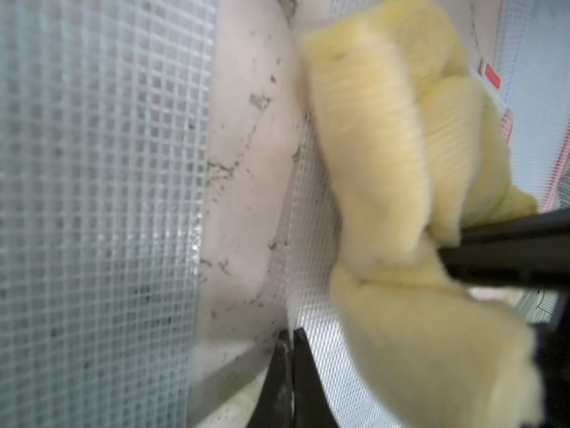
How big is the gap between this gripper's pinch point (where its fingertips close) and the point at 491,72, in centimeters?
18.6

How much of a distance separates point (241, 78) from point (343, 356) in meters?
0.125

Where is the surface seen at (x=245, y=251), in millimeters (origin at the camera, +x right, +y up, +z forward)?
(-12, -11, 77)

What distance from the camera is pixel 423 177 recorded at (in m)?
0.059

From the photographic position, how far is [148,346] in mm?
67

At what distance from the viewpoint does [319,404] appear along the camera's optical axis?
6.3cm

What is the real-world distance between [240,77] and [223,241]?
43 millimetres

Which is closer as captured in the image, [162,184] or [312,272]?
[162,184]

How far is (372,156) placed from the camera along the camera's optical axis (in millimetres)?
60

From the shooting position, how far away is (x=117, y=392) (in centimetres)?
6.6

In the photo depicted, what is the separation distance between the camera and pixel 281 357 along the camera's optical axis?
0.079 m

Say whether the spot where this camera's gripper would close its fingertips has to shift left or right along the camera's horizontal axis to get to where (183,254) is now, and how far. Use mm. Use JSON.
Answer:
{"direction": "left", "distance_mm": 31}

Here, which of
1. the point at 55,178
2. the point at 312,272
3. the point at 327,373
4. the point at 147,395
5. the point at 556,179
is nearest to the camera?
the point at 55,178

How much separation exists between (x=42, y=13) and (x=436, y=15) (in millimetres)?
93

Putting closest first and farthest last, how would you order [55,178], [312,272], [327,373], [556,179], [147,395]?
[55,178] → [147,395] → [312,272] → [327,373] → [556,179]

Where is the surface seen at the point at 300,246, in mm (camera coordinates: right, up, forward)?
(6, -11, 90)

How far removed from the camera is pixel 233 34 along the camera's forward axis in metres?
0.060

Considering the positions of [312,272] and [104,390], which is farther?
[312,272]

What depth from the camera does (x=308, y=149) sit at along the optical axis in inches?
3.20

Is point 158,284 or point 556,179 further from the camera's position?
point 556,179

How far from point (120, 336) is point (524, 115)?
0.288m

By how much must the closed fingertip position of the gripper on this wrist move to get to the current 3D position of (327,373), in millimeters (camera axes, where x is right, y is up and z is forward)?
(18, -25, 22)

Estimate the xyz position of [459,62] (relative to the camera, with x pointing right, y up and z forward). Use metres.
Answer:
(0.059, 0.047, 0.077)

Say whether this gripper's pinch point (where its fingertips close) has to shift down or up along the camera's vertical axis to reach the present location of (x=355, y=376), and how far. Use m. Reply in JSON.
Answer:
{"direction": "down", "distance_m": 0.036}

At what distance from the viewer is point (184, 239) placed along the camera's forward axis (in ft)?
0.216

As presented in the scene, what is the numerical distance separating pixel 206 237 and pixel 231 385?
54 millimetres
